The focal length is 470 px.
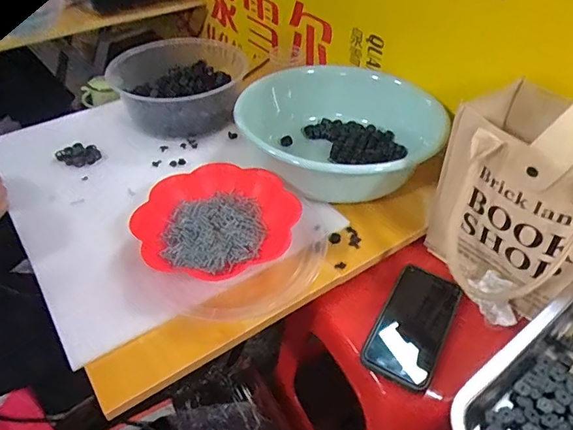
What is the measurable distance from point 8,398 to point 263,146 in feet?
1.59

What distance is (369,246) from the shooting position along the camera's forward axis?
2.045ft

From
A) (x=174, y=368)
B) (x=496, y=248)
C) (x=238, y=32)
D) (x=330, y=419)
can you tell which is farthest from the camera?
(x=238, y=32)

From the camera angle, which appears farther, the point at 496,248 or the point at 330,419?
the point at 330,419

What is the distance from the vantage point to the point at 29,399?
0.65 m

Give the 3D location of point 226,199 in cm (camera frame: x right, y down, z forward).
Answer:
(-8.2, -2.1, 64.5)

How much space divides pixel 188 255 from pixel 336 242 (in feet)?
0.63

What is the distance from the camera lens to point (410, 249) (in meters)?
0.65

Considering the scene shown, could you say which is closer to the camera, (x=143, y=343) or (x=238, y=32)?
(x=143, y=343)

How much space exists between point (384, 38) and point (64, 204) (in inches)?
22.32

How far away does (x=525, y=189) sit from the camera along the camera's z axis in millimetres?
481

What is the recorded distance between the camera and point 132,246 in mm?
556

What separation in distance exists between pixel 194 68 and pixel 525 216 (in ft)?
2.11

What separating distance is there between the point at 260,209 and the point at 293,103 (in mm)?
191

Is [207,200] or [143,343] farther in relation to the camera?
[207,200]

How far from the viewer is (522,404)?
1.300 feet

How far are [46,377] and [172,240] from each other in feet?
0.86

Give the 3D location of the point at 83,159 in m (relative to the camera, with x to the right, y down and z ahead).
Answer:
(-0.318, -0.088, 0.740)

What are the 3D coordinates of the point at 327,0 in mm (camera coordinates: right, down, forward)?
(73, -384, 847)

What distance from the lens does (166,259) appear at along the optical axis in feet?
1.84

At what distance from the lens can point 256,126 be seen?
691 mm

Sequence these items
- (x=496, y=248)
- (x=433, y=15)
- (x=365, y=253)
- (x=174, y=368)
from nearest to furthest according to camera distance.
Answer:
(x=174, y=368)
(x=496, y=248)
(x=365, y=253)
(x=433, y=15)

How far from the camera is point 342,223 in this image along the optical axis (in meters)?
0.64
